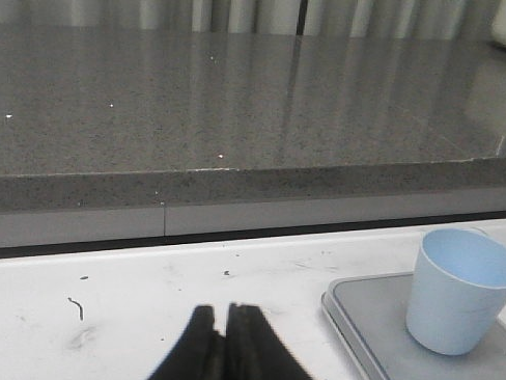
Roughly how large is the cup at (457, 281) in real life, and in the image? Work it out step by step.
Real size ≈ 10.1 cm
Endpoints: (418, 341), (487, 237)
Size in pixels = √((487 - 418)² + (341 - 237)²) = 125 px
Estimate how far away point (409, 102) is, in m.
0.79
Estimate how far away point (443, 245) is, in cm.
41.9
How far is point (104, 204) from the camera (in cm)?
52.9
